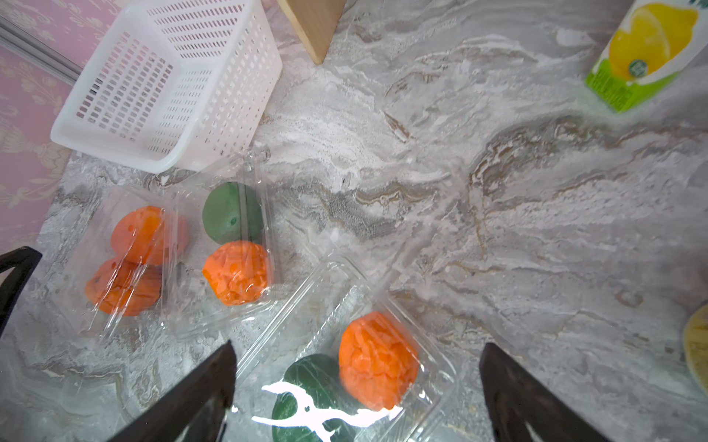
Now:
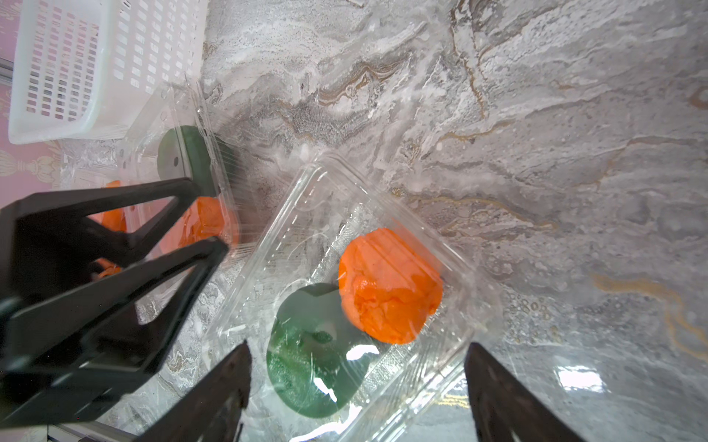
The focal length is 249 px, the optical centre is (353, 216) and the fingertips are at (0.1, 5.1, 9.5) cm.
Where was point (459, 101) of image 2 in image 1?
[467, 240]
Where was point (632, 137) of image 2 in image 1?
[580, 309]
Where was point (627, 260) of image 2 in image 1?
[571, 400]
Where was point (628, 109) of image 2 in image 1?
[579, 288]
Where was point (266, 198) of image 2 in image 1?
[291, 262]
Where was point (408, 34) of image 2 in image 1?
[436, 176]
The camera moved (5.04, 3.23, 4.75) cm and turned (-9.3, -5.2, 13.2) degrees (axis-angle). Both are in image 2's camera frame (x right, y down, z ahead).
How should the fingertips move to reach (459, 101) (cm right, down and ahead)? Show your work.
Same point in image 1: (467, 240)
Lens distortion: small, but non-square pixels can throw off triangulation
Depth ≈ 17.3 cm
Right of the camera ≈ 7.4 cm
Down from the camera ≈ -7.5 cm
From the fingertips = (right, down, depth) − fingertips = (7.4, -7.5, 17.3) − (0.1, 5.1, 9.5) = (7.3, -12.6, 7.8) cm
Is that point where the fingertips would close? no
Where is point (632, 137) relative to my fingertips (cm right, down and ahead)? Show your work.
Same point in image 1: (580, 309)
Lens distortion: small, but non-square pixels can throw off triangulation
Depth ≈ 13.1 cm
Right of the camera ≈ 14.7 cm
Down from the camera ≈ -3.9 cm
From the fingertips = (right, down, depth) − fingertips = (14.7, -3.9, 13.1) − (0.1, 5.1, 9.5) = (14.6, -9.0, 3.6) cm
Is that point where the fingertips would close? no
